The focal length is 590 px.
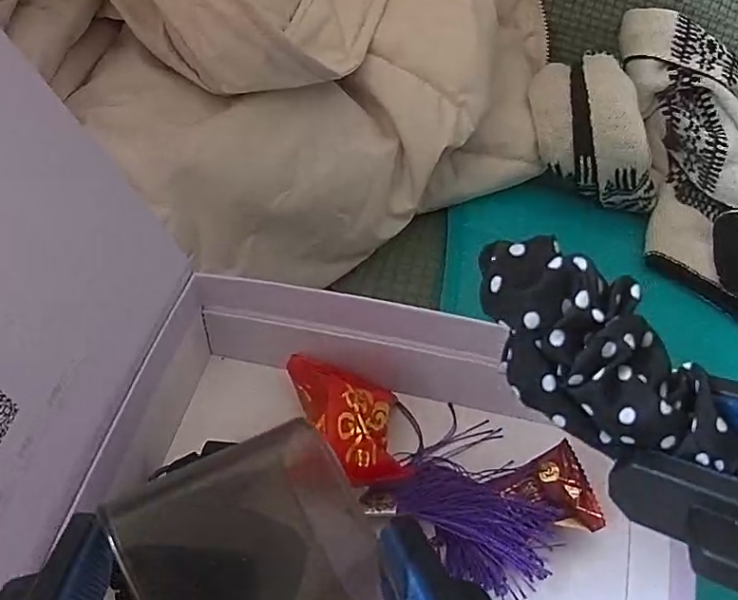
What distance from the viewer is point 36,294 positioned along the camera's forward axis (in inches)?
7.79

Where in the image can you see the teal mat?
(558, 230)

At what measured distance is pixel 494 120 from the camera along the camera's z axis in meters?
0.41

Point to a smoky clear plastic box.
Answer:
(245,571)

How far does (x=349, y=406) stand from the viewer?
267mm

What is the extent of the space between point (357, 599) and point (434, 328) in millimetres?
190

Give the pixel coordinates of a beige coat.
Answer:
(283, 21)

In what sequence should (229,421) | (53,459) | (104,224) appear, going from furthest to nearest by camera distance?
(229,421), (104,224), (53,459)

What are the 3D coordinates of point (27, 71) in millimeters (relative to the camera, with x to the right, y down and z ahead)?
(-140, -104, 207)

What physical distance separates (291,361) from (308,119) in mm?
134

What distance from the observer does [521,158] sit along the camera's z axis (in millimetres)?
426

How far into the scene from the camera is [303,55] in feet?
0.90

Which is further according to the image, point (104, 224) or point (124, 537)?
point (104, 224)

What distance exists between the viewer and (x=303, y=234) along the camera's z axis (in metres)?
0.34

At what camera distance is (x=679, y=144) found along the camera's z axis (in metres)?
0.47

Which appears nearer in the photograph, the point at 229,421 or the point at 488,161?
the point at 229,421

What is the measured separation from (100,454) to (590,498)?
229 millimetres

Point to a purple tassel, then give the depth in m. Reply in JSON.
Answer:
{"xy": [473, 515], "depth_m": 0.257}

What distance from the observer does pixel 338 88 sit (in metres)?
0.34

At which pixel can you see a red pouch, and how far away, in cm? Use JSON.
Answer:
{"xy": [350, 410], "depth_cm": 26.7}

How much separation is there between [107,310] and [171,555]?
15.9cm

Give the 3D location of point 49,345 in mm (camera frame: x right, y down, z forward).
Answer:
(-121, 15, 200)
